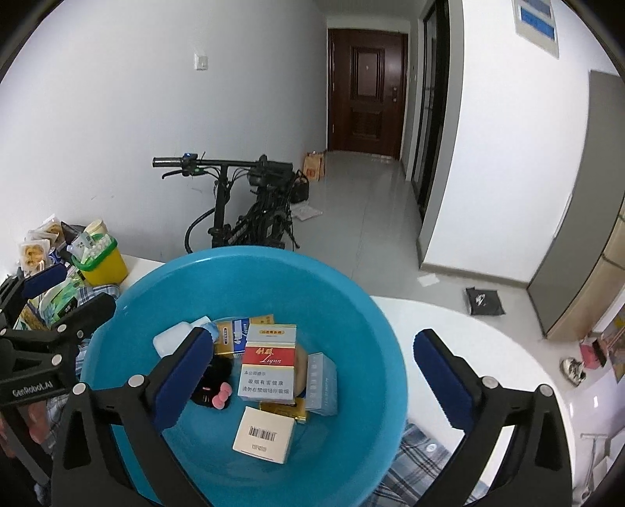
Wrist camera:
Checking: how far is the large blue basin at x=352, y=312 from my camera right now in centimeters? about 25 centimetres
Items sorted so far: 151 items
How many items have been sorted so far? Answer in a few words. 151 items
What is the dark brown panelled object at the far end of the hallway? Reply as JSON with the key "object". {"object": "door"}
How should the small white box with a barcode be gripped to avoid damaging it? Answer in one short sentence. Grip it gently on two opposite sides so the cardboard isn't crushed.
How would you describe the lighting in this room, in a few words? Bright and fairly even
